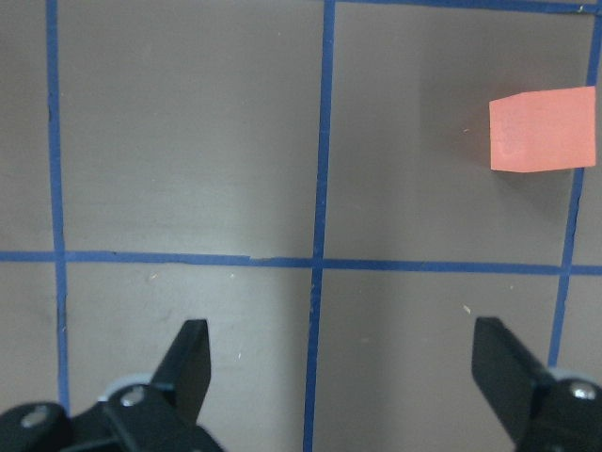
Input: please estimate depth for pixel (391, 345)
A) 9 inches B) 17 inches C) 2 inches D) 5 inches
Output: B
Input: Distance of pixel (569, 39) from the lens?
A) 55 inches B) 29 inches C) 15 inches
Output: C
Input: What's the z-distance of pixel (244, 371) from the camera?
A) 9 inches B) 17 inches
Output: B
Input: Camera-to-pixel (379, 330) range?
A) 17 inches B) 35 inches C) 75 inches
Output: A
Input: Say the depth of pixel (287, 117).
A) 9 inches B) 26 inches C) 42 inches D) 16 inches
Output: D
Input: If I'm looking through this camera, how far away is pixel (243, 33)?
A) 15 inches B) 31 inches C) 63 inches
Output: A
